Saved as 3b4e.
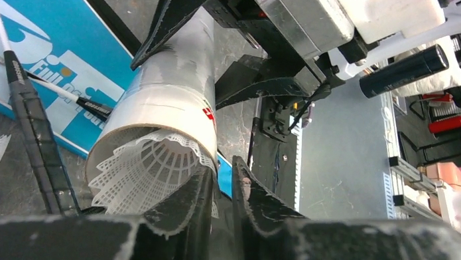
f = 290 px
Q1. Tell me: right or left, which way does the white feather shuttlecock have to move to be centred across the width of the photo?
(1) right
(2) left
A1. 1

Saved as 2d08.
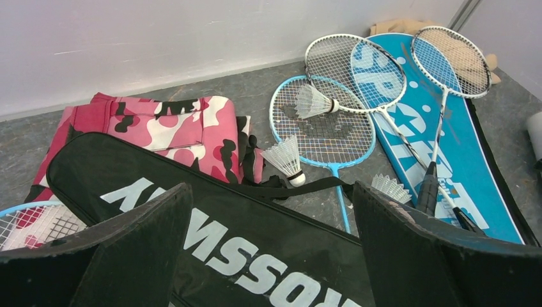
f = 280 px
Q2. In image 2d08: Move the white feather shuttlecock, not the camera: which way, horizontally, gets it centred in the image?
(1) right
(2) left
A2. 2

